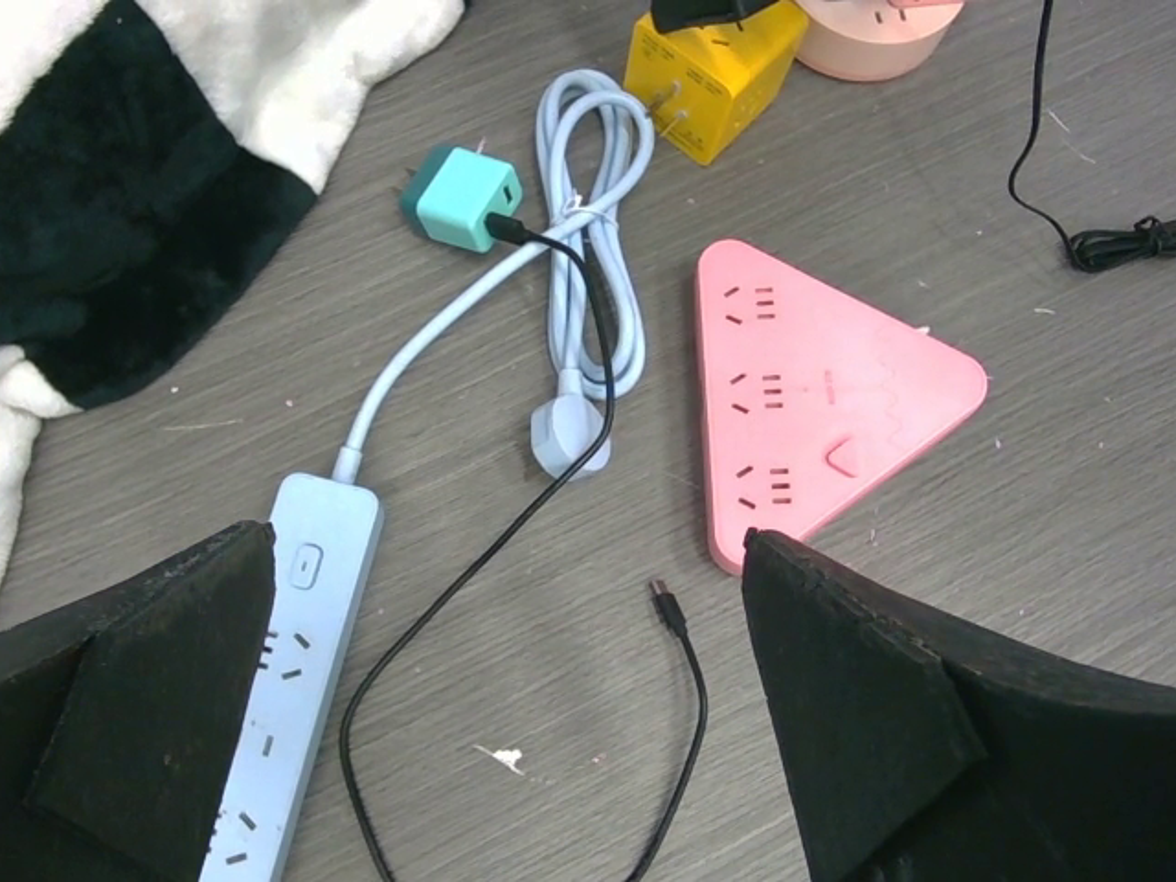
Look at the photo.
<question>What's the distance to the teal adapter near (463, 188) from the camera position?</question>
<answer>36.9 centimetres</answer>
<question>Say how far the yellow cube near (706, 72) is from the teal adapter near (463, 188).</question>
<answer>12.1 centimetres</answer>
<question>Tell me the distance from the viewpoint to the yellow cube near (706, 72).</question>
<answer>35.7 centimetres</answer>
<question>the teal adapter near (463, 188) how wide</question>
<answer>5.0 centimetres</answer>
